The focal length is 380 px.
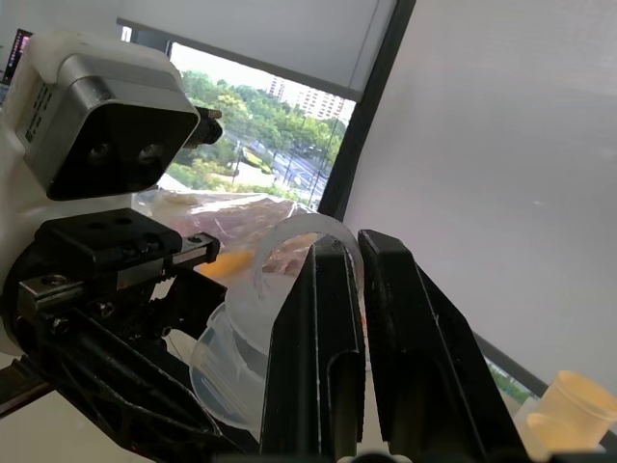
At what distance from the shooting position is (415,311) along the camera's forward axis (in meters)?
0.066

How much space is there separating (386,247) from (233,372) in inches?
1.81

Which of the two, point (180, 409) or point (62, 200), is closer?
point (180, 409)

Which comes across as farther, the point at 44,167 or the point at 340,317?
the point at 44,167

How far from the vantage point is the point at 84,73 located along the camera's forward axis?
0.094 metres

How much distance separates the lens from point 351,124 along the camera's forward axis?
0.842 meters

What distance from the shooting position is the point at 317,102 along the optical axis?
0.992 m

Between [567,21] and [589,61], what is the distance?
0.239ft

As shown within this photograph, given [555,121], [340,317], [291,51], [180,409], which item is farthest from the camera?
[291,51]

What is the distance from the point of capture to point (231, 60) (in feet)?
3.257

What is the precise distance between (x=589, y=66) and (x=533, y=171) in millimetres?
162

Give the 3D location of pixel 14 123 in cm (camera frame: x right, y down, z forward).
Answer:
(-8.1, -3.0, 10.5)

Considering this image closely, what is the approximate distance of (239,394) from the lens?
0.086 m

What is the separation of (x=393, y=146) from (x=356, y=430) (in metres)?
0.778

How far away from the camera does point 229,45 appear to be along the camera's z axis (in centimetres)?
97.6

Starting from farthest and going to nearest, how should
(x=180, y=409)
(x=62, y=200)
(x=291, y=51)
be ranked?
(x=291, y=51) > (x=62, y=200) > (x=180, y=409)

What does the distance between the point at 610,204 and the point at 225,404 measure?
63.4 cm

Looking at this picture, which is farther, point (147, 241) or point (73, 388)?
point (147, 241)

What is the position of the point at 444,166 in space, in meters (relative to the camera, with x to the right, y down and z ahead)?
(0.263, -0.121, 0.707)

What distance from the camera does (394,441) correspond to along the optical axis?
0.222 ft

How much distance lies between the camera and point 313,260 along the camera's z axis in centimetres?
7.9

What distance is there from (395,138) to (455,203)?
0.628 feet

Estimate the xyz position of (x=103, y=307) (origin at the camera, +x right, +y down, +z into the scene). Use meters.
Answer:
(-0.062, 0.023, 0.116)
